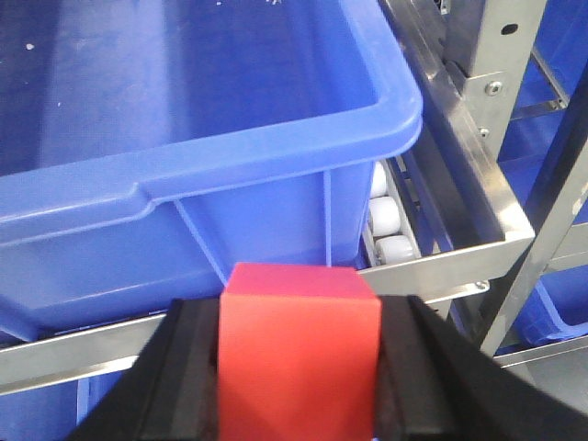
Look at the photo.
how far away is the point at (187, 39) from the camera in this shot
In cm, please. Reply in plain English.
=> The picture puts the point at (187, 39) at a depth of 47.5cm.
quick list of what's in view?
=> A red block, dark gripper fingers, blue plastic bins, a metal frame and some white rollers.
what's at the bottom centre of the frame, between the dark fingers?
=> a red block
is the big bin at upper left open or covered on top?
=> open on top
Which one's further back, the red block at (299, 353) or the point at (482, 179)? Reply in plain English.
=> Comparing how far the red block at (299, 353) and the point at (482, 179) are from the camera, the farther is the point at (482, 179).
Camera-to-point at (321, 414) range (cm)? Reply in plain English.
=> The depth of the point at (321, 414) is 9.7cm.
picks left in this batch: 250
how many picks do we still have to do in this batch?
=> There are 250 picks left in this batch.
Give the depth of the point at (571, 34) relative to the camera. In cm, please. Reply in plain English.
=> The point at (571, 34) is at a depth of 76.2cm.
